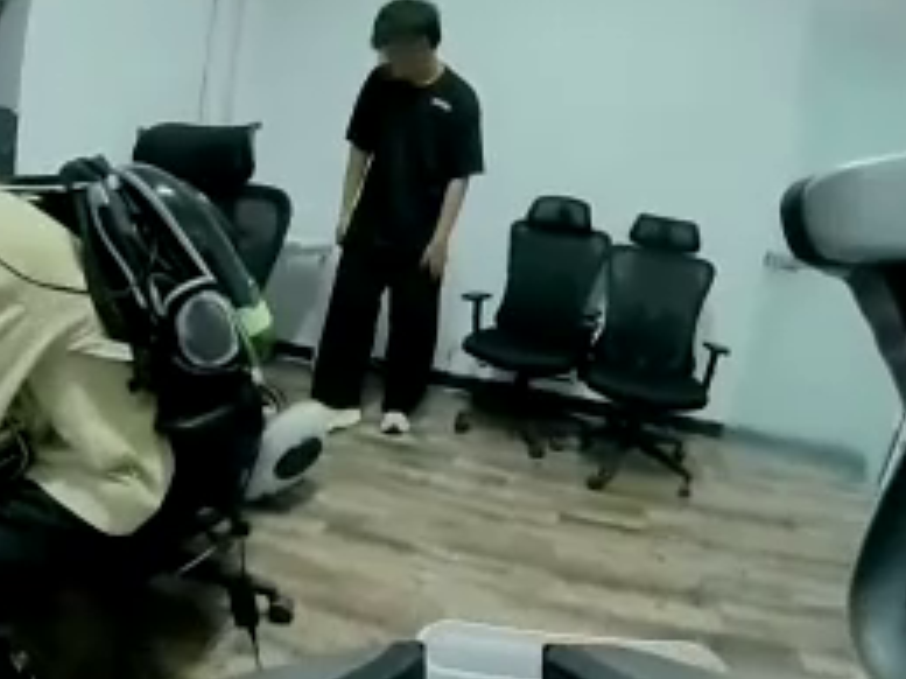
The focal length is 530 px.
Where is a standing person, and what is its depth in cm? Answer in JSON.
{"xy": [414, 208], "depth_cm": 196.6}
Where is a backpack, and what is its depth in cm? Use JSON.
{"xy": [187, 302], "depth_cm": 74.4}
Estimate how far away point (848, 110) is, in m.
2.174
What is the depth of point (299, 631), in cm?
115.3
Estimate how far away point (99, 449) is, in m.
0.686
